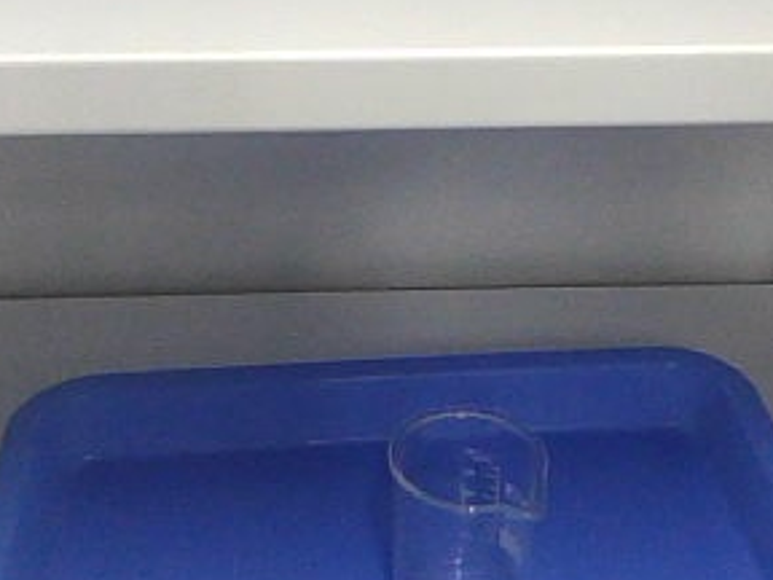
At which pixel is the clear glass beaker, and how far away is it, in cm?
(460, 551), 53.1 cm
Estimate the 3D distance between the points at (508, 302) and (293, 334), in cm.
11.9
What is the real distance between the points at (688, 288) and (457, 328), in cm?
13.5
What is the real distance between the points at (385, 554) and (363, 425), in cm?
7.4
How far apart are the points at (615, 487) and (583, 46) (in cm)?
33.1
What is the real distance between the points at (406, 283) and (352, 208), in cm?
5.4
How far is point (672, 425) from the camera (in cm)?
61.2
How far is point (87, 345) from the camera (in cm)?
68.0
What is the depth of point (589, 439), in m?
0.610
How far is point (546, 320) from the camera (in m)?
0.702
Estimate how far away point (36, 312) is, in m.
0.709
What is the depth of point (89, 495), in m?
0.575
